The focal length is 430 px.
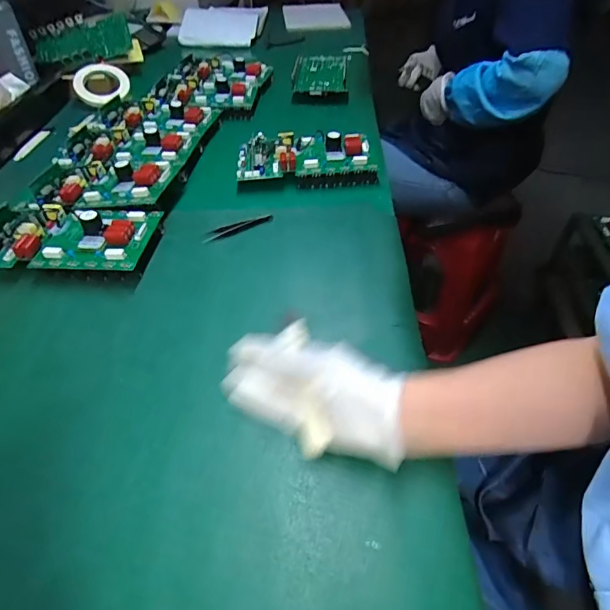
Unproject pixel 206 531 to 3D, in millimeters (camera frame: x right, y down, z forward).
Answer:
(-78, 179, 339)

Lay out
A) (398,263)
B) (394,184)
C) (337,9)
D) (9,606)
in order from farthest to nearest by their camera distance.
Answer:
(337,9) > (394,184) > (398,263) > (9,606)

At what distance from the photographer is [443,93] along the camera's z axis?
833 millimetres

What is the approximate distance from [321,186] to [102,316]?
38.3 cm

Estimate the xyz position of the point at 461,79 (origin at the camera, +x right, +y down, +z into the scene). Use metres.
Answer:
(0.281, -0.404, 0.767)

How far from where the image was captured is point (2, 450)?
387 mm

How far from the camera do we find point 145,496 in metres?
0.360

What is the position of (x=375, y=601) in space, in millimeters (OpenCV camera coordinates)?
(52, 217, 312)

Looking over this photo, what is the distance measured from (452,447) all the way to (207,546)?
21.0cm

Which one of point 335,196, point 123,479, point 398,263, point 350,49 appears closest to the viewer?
point 123,479

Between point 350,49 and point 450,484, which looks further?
point 350,49

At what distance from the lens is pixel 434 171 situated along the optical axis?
0.940 m

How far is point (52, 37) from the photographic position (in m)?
0.982

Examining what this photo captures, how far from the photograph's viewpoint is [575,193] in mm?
1089

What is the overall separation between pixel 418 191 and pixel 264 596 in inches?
33.35

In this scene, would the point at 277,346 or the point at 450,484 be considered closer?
the point at 450,484

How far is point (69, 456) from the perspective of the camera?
0.386m

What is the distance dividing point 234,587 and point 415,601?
0.434ft

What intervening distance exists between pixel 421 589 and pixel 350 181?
21.94 inches

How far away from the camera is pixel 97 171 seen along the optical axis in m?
0.667

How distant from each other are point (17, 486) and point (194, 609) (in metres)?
0.189

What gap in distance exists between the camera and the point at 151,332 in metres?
0.488

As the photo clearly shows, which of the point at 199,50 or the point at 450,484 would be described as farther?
the point at 199,50
